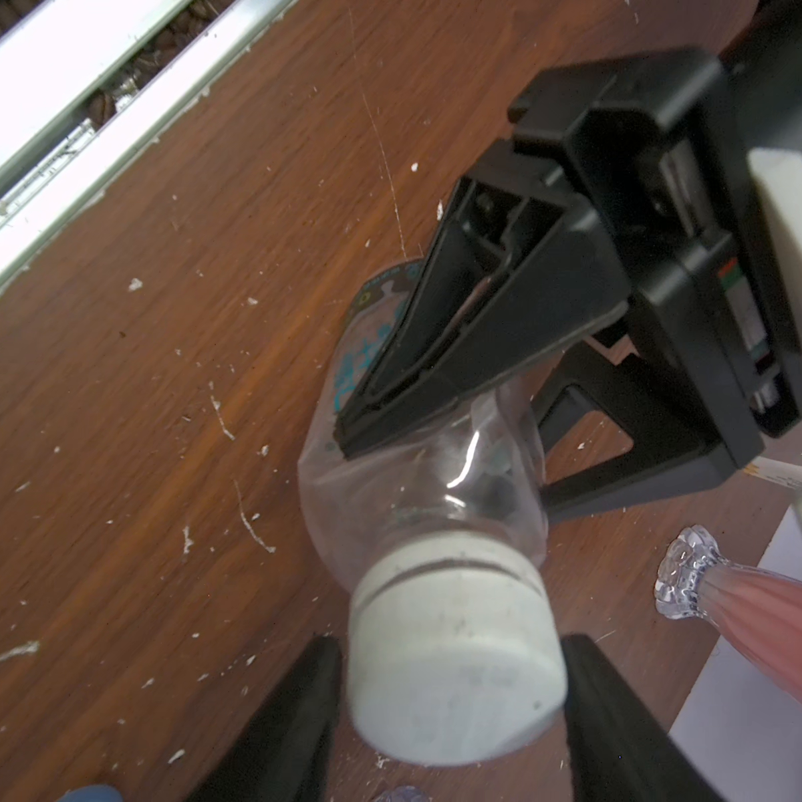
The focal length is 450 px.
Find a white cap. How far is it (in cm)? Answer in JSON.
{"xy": [456, 663], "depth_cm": 7.7}
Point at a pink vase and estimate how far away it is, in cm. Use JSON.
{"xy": [777, 616], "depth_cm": 35.9}
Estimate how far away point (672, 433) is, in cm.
12.9
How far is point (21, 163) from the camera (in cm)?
15.1
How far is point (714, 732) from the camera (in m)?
0.538
